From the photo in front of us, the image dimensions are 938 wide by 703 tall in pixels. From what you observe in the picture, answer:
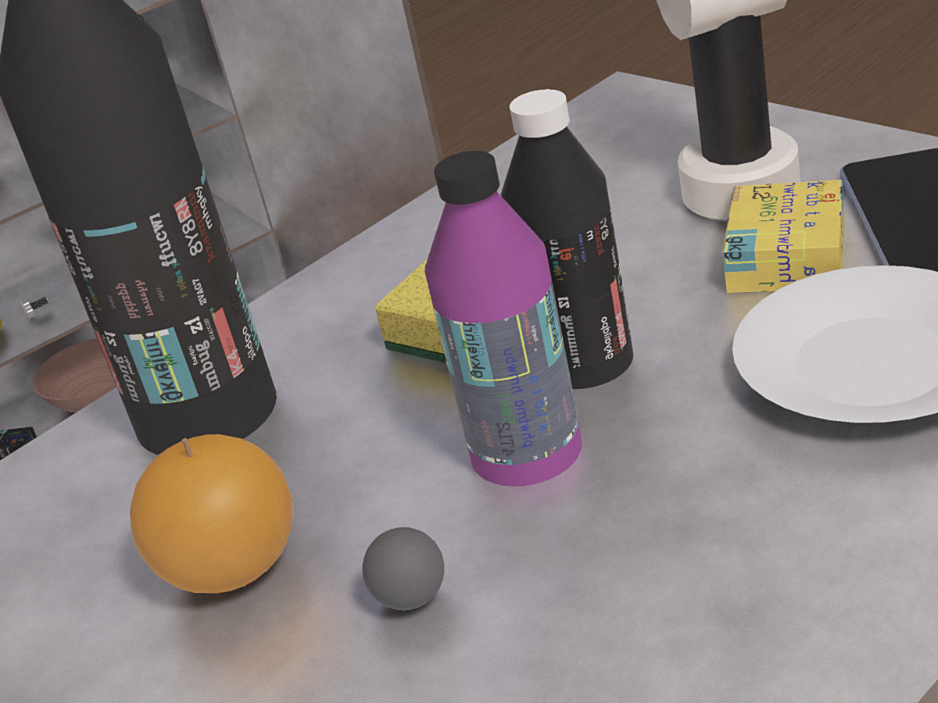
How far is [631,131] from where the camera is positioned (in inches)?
43.27

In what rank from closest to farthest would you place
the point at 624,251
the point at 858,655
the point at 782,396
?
the point at 858,655 → the point at 782,396 → the point at 624,251

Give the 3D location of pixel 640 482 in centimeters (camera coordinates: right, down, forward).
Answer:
(8.9, 6.8, 76.2)

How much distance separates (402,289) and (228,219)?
1.426 meters

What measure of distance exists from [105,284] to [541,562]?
28.1 centimetres

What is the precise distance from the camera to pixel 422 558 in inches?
27.41

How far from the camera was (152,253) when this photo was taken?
2.580 ft

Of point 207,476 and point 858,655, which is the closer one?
point 858,655

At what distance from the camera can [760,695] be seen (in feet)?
2.069

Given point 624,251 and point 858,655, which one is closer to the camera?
point 858,655

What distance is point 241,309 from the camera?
847 millimetres

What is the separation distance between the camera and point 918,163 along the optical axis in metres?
0.961

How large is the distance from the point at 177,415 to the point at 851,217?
1.443 feet

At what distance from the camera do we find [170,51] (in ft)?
7.290

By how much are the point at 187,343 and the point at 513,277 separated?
0.211 meters

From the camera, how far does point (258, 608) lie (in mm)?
738

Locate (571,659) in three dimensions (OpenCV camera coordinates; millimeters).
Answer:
(47, 140, 669)
